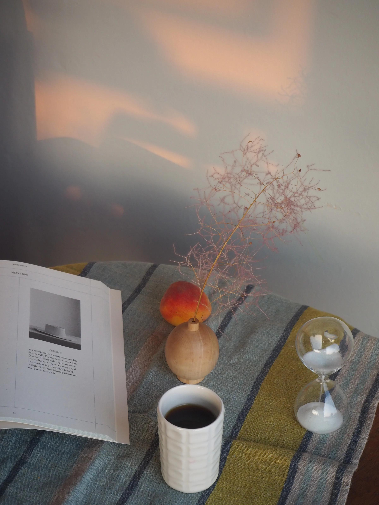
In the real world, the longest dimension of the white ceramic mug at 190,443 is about 11.9 cm.
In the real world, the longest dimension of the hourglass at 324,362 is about 14.2 cm.
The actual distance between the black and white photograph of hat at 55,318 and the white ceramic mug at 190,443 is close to 28.4 cm.
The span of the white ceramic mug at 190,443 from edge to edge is 6.9 cm.
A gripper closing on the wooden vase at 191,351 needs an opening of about 8.2 cm.
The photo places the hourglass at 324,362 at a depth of 85.7 cm.
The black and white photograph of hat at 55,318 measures 8.0 cm across.
